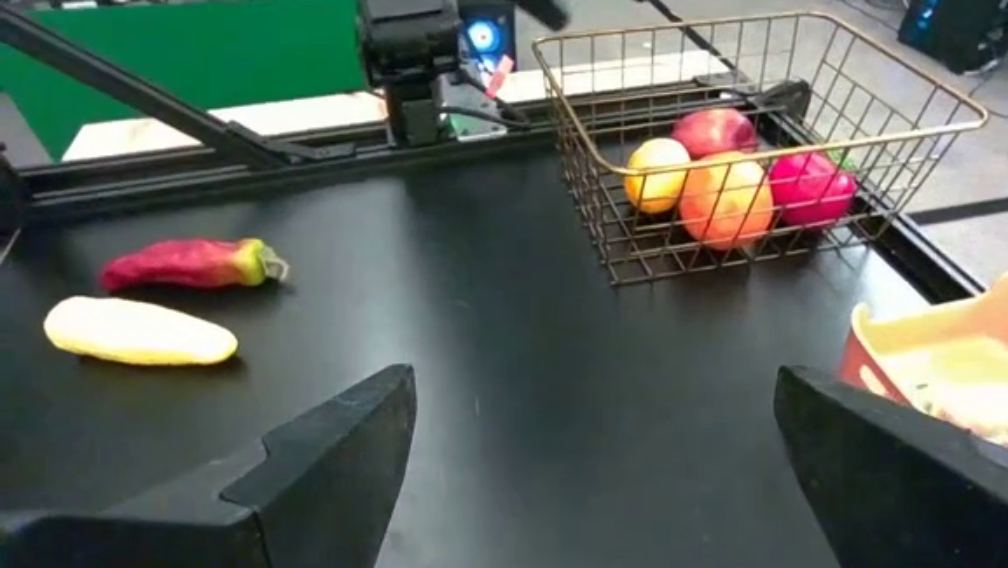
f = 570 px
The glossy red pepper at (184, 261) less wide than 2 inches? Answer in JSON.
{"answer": true}

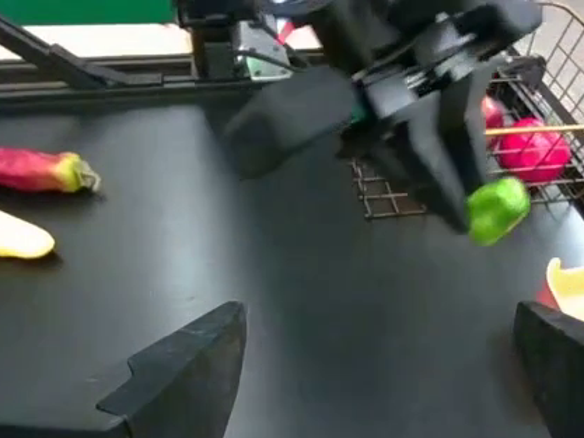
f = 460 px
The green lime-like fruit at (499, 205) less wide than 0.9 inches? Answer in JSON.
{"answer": false}

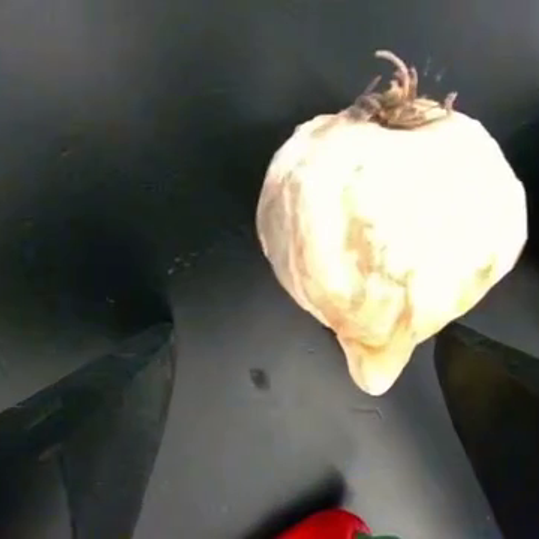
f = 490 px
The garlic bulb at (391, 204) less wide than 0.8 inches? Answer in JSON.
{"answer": false}

